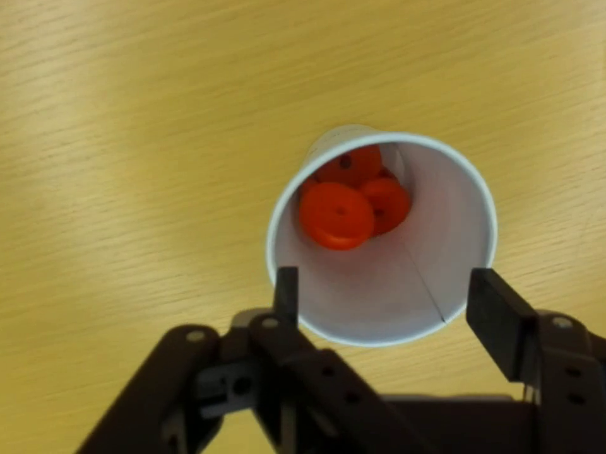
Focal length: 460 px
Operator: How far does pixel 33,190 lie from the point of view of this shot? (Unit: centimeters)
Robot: approximately 28.3 centimeters
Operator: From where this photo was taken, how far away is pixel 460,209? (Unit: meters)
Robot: approximately 0.204 meters
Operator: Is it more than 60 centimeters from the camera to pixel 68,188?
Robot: no
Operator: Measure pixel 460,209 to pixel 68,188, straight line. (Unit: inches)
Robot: approximately 8.9 inches
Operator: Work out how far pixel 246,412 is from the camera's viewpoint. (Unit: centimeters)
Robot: approximately 35.1 centimeters
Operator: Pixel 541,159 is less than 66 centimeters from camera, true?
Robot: yes
